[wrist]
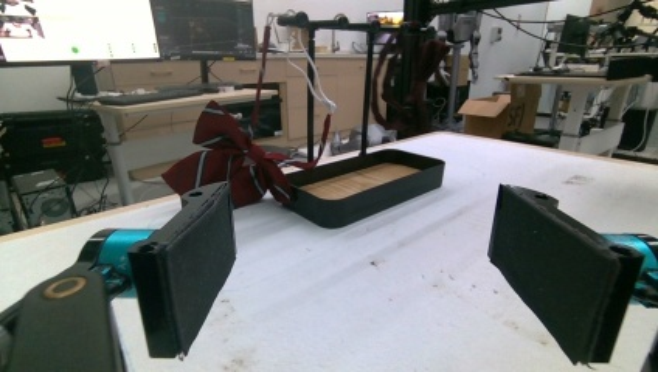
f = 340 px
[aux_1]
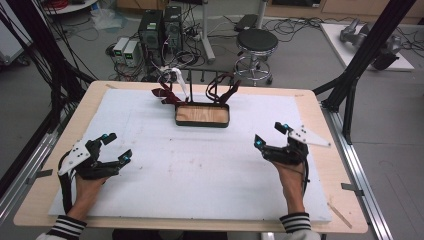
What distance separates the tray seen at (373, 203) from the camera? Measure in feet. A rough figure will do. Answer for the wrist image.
1
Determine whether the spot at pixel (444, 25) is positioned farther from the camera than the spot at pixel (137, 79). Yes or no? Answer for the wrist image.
yes
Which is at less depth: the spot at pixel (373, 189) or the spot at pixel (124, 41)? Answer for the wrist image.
spot at pixel (373, 189)
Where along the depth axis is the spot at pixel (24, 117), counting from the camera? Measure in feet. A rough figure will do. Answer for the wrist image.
7
